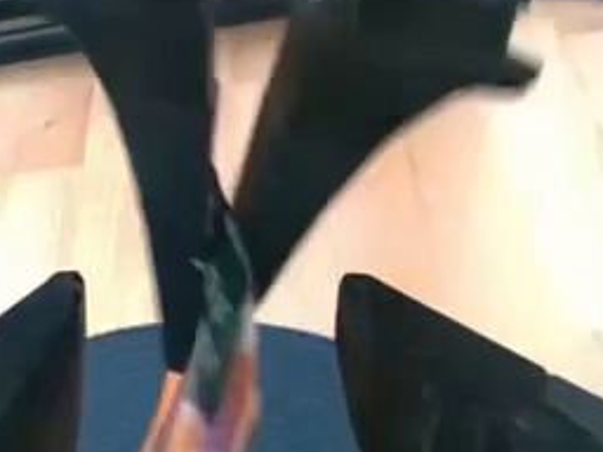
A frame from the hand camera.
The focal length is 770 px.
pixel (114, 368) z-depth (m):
0.364
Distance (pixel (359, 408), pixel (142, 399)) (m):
0.266
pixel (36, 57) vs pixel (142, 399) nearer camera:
pixel (142, 399)
